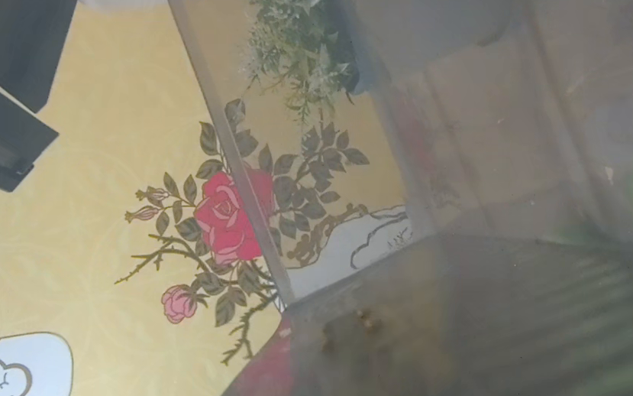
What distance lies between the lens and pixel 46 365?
73.2 cm

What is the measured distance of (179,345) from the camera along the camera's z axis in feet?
2.473

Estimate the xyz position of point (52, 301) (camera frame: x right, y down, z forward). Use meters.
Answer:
(-0.338, 0.118, 0.728)

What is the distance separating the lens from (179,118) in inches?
28.70

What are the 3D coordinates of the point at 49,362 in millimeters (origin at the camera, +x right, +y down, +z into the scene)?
(-338, 188, 733)

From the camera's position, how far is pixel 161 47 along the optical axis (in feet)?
2.346

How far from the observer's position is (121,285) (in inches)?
29.09

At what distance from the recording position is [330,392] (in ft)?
0.630

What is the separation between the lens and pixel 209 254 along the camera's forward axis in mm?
750

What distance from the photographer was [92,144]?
72.2cm

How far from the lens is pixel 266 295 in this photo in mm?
765
